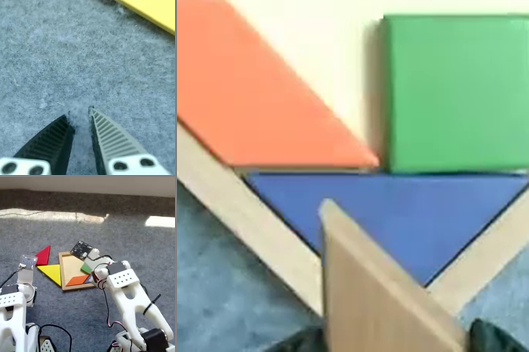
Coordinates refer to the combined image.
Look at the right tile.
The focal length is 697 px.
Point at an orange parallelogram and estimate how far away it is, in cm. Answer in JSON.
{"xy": [213, 80], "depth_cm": 16.0}
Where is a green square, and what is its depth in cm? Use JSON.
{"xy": [458, 89], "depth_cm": 16.8}
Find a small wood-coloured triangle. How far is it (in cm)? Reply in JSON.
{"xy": [379, 347], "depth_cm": 12.0}
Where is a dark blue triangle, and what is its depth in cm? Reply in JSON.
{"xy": [399, 204], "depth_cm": 17.1}
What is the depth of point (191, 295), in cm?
17.0
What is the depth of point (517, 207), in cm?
17.5
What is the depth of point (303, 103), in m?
0.16
